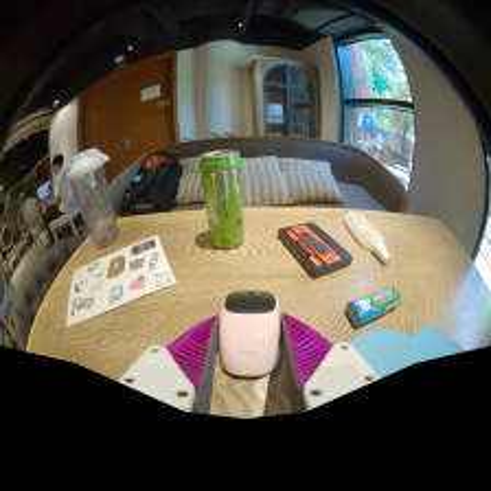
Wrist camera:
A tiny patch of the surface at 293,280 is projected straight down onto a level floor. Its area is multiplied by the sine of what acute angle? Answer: around 90°
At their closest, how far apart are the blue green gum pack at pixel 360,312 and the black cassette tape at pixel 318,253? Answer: around 0.066m
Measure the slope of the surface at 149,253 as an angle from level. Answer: around 1°
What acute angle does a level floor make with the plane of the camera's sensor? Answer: around 54°
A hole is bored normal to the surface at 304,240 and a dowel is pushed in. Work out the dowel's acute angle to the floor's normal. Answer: around 1°
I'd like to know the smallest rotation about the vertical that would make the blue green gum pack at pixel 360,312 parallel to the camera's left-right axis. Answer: around 7°
